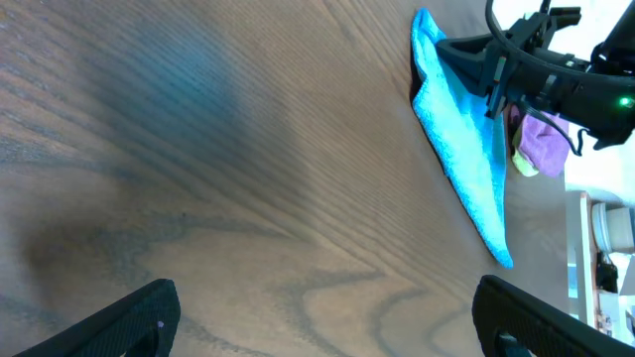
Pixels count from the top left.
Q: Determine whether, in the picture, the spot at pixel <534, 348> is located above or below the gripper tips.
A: below
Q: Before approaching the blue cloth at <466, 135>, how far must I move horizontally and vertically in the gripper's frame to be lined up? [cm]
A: right: 18.3 centimetres; down: 5.5 centimetres
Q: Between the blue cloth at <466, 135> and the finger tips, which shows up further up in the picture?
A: the blue cloth at <466, 135>
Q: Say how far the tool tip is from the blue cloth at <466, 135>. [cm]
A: 36.8 centimetres
